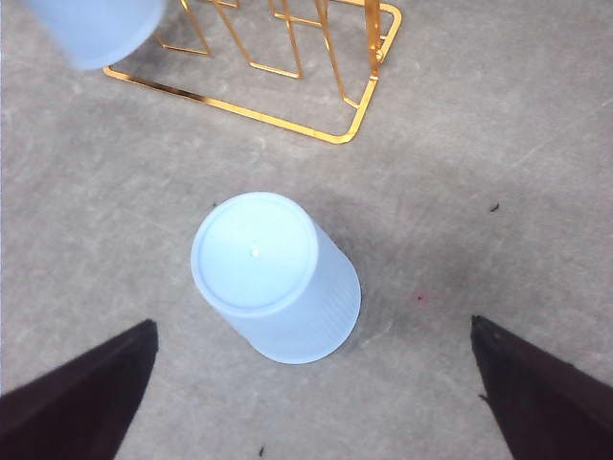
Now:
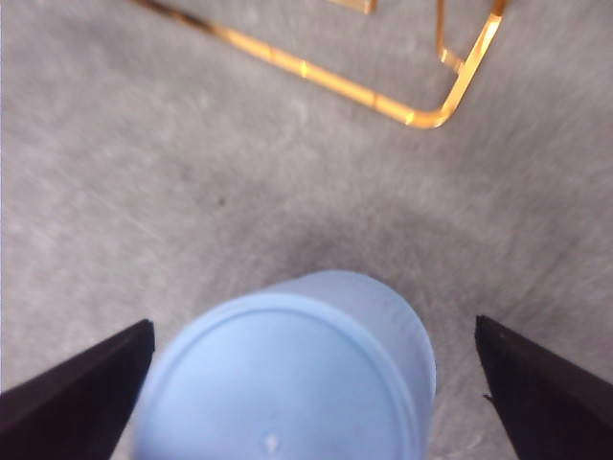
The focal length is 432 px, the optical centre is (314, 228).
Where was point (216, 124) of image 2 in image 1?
[206, 156]
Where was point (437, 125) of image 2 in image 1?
[347, 141]
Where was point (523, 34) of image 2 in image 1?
[393, 83]
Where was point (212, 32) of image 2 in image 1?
[198, 99]
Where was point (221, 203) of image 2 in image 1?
[214, 205]
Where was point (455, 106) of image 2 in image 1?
[357, 129]
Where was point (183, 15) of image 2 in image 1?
[178, 91]
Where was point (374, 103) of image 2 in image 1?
[307, 132]
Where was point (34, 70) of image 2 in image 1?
[76, 135]
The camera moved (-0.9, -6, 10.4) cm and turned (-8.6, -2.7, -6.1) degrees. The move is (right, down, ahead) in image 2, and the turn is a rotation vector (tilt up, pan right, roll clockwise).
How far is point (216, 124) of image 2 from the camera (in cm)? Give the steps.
In image 1: (206, 156)
Lens distortion: small
With the camera's turn undone = (206, 156) rotated by (8.6, 2.7, 6.1) degrees = (236, 78)
Shift in y = 78 - 124 = -46 px
Pixels from centre = 78 - 228 = -150 px
Depth = (focal length * move down - pixels from centre * move ahead) / shift = (432 * (-6) - (-150) * 10.4) / (-46) = (-2592 - (-1560)) / (-46) = -1032 / (-46) = 22.4 cm
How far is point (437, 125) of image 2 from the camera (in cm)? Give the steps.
In image 1: (347, 141)
Lens distortion: small
With the camera's turn undone = (347, 141) rotated by (8.6, 2.7, 6.1) degrees = (382, 76)
Shift in x = 382 - 437 = -55 px
Pixels from centre = 382 - 314 = 68 px
Depth = (focal length * move right - pixels from centre * move ahead) / shift = (432 * (-0.9) - 68 * 10.4) / (-55) = (-388.8 - 707.2) / (-55) = -1096 / (-55) = 19.9 cm
